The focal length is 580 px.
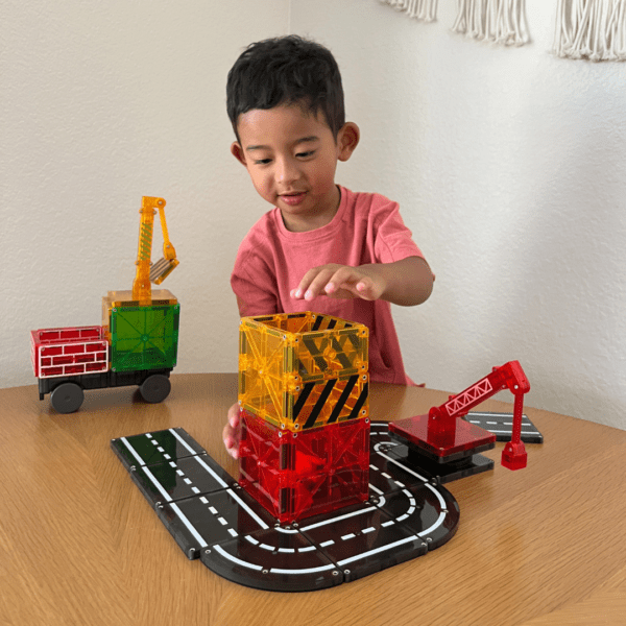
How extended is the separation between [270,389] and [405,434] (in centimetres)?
19

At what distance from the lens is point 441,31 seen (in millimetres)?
1082

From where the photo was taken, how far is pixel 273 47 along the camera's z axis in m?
0.76

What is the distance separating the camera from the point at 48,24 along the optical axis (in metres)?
1.01

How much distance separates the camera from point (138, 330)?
0.82 metres

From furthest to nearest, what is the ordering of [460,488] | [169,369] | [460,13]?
[460,13] > [169,369] > [460,488]

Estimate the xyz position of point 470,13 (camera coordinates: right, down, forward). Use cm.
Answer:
(28, -53, 102)

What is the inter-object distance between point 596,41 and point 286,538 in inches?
33.5

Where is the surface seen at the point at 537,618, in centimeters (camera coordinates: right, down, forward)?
(15, 21, 40)

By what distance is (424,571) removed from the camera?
451 mm

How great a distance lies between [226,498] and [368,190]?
2.84 ft

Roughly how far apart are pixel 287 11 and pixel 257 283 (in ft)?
2.48

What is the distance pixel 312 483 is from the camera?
1.73 feet

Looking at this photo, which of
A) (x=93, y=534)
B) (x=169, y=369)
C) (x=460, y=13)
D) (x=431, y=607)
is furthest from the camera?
(x=460, y=13)

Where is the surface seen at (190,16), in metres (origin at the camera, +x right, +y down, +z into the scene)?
(-0.25, -0.60, 1.18)

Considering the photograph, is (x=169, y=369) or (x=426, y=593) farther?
(x=169, y=369)

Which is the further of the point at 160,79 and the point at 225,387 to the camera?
the point at 160,79

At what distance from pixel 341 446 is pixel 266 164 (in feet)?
1.24

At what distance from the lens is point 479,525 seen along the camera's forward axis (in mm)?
521

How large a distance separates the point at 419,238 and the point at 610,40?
47cm

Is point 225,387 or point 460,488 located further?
point 225,387

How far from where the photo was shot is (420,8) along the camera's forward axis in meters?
1.09

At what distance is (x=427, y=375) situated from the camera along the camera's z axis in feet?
4.01
